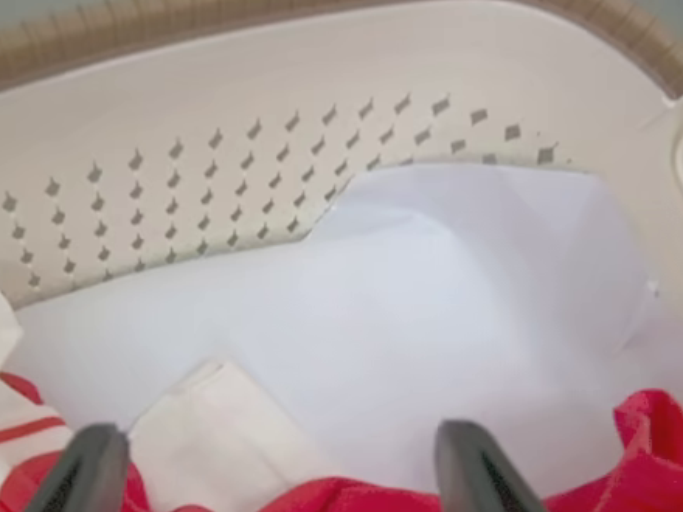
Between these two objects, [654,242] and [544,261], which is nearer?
[654,242]

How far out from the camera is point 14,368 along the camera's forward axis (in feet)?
0.781

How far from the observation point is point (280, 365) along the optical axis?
267 mm

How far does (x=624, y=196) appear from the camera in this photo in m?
0.251

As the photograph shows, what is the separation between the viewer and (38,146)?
0.646 ft

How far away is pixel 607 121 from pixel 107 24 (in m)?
0.148

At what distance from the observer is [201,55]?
0.663ft

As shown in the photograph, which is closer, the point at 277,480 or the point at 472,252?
the point at 277,480

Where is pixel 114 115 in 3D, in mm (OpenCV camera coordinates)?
(-60, -37, 204)

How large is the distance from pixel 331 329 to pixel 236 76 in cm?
10.2

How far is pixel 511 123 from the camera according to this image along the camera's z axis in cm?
25.8

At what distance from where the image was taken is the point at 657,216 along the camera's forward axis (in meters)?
0.244

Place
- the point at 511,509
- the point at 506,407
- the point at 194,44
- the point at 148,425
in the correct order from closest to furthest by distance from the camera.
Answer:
the point at 511,509 → the point at 194,44 → the point at 148,425 → the point at 506,407

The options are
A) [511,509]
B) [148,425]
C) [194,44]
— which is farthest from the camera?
[148,425]

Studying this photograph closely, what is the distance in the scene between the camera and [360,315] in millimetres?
284

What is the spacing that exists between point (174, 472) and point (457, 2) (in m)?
0.163

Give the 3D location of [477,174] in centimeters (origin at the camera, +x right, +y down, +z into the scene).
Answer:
(4.7, -2.7, 27.8)

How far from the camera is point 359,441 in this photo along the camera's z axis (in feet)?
0.853

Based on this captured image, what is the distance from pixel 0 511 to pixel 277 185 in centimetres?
14.1

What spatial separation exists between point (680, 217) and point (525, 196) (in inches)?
2.08

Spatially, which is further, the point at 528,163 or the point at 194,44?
the point at 528,163

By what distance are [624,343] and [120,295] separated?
175 mm

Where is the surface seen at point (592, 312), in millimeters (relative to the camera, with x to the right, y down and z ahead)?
(87, 20, 272)
